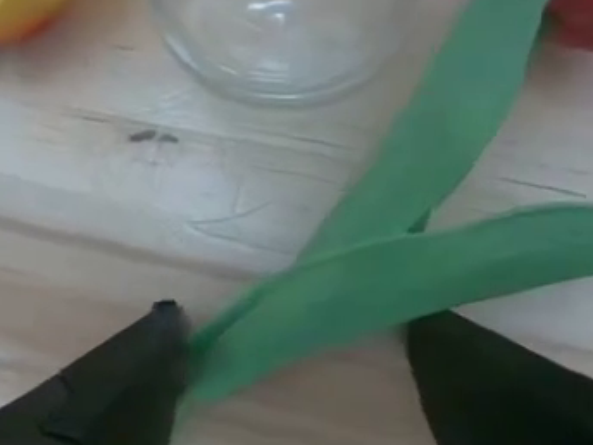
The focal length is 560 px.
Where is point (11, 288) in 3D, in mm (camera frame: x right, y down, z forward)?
(-52, 12, 96)

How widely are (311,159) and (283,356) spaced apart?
36 mm

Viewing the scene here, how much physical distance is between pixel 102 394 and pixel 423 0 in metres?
0.090

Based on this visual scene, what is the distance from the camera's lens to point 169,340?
89mm

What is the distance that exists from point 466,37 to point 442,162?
2.0cm

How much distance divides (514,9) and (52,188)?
8.3cm

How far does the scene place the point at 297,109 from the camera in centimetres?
10.4

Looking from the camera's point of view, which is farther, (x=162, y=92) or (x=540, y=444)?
(x=162, y=92)

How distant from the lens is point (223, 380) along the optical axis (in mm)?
91

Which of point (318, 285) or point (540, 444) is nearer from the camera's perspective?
point (540, 444)

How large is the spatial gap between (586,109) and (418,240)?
0.045 m

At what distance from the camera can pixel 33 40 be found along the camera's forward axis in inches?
4.03

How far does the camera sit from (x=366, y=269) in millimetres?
91

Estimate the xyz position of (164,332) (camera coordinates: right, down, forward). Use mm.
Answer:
(-22, 18, 89)

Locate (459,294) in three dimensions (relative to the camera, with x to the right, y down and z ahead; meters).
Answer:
(0.026, 0.012, 0.094)

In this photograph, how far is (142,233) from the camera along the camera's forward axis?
9.9cm

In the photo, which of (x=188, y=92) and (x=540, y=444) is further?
(x=188, y=92)

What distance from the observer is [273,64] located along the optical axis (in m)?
0.105

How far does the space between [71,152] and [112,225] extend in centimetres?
1.6

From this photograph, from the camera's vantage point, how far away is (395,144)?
0.093 metres

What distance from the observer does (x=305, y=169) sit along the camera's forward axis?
0.338ft
